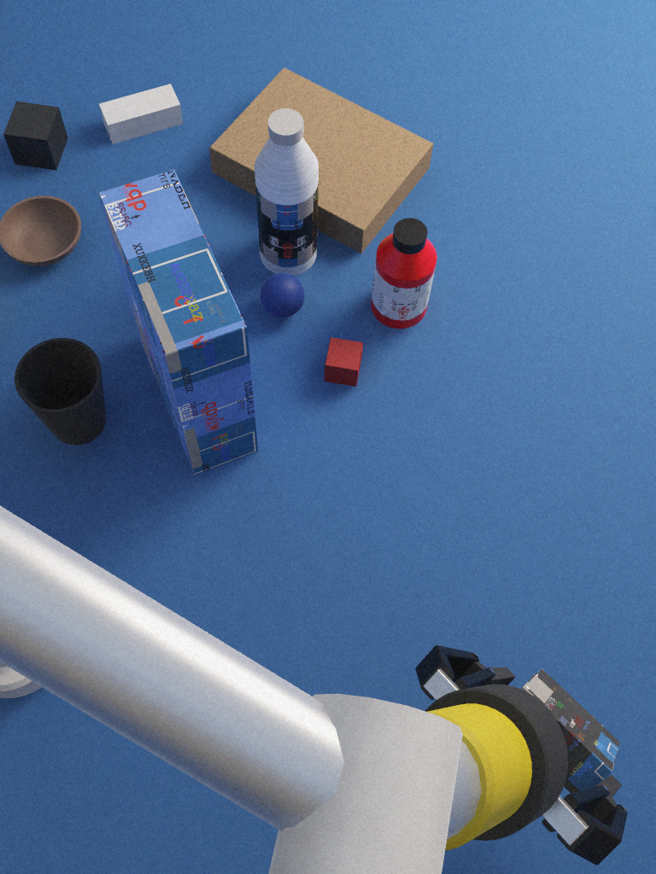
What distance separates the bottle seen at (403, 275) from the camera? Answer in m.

roughly 0.890 m

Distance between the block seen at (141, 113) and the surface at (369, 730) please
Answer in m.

roughly 0.823 m

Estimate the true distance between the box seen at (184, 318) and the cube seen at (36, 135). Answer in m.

roughly 0.410 m

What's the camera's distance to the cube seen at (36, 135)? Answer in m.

roughly 1.001 m

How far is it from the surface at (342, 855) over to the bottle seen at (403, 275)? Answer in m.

roughly 0.607 m

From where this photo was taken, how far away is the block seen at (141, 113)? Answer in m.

roughly 1.039 m

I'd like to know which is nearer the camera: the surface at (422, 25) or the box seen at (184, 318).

the box seen at (184, 318)

